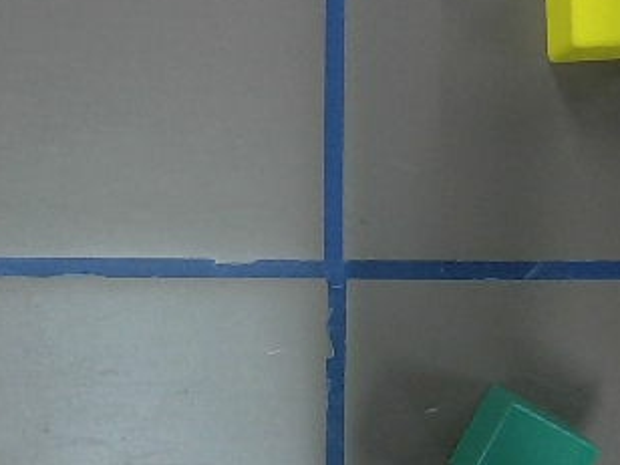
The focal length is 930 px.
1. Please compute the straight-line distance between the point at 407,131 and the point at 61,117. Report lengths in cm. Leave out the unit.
17.7
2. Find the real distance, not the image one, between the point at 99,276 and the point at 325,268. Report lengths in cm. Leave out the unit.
11.7
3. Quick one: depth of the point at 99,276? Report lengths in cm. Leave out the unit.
48.4
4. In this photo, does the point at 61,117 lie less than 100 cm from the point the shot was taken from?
yes
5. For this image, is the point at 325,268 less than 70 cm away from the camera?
yes
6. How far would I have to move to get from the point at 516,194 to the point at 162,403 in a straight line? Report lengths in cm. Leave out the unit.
21.4
